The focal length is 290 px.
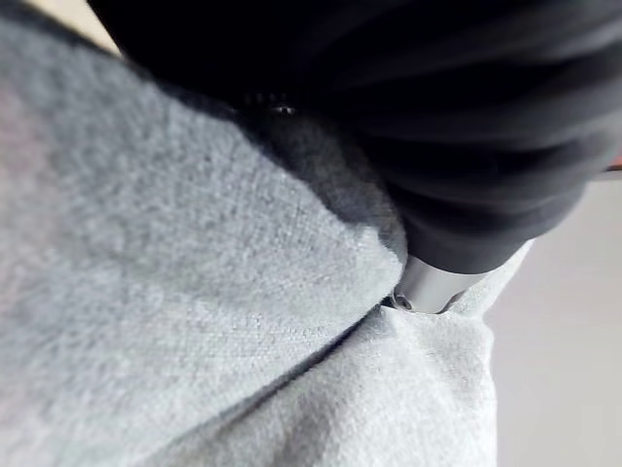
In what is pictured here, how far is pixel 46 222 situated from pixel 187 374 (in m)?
0.045

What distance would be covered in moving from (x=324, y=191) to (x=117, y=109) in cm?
4.2

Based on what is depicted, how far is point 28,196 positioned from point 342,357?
2.79 inches

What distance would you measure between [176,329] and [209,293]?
0.035ft

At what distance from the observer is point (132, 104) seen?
5.1 centimetres

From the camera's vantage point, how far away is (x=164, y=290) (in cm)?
6.7

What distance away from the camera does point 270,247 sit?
72mm

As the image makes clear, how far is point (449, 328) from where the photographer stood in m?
0.097

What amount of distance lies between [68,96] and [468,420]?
113mm

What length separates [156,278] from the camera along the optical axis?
0.066m

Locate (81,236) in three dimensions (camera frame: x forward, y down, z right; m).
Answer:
(0.055, -0.001, -0.045)

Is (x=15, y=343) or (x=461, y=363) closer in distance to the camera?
(x=15, y=343)

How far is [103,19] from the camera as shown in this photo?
0.082 meters

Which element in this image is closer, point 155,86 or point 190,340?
point 155,86

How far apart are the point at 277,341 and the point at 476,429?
6.1cm

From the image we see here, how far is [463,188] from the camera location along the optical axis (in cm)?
6.2

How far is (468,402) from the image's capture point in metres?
0.084

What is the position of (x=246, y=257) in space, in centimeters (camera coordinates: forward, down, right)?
(7.1, 0.4, -1.8)

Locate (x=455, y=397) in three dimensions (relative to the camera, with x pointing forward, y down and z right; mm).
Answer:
(83, 43, 38)

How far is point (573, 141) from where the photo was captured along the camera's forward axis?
0.054 metres
